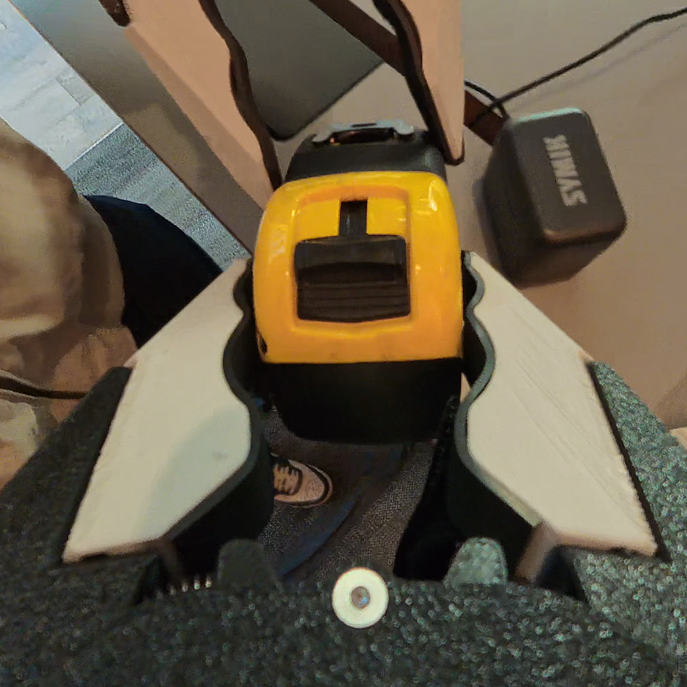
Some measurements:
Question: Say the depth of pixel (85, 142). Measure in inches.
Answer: ~60.3 in

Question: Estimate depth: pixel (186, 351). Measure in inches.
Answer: ~3.8 in

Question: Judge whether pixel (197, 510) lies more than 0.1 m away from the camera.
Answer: no

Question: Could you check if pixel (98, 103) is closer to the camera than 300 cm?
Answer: yes

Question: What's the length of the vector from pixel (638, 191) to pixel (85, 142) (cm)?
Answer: ~173.7 cm

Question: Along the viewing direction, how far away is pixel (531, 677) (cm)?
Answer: ~4.8 cm

